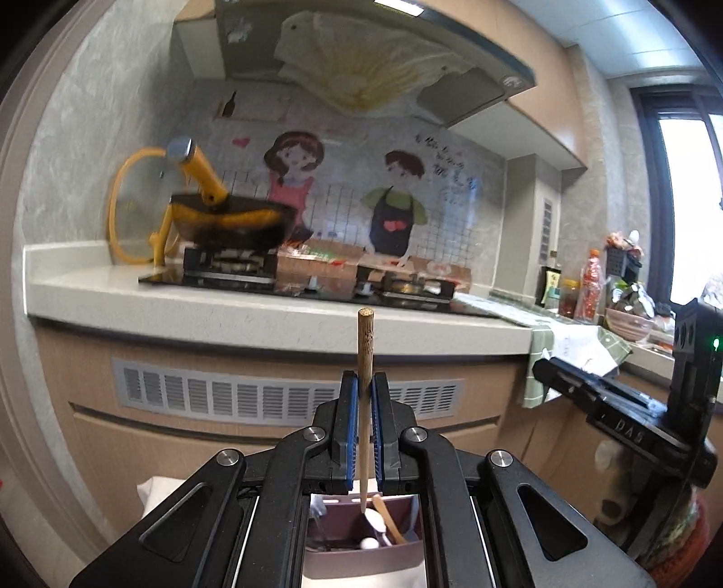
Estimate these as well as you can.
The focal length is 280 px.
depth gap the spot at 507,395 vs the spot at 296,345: 19.3 centimetres.
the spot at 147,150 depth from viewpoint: 44.2 centimetres.
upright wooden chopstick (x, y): 365,353
